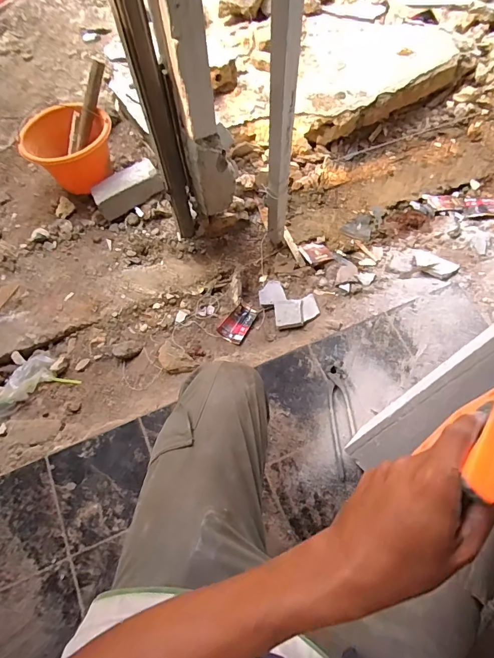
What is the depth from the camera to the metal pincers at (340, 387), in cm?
80.5
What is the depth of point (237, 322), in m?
0.996
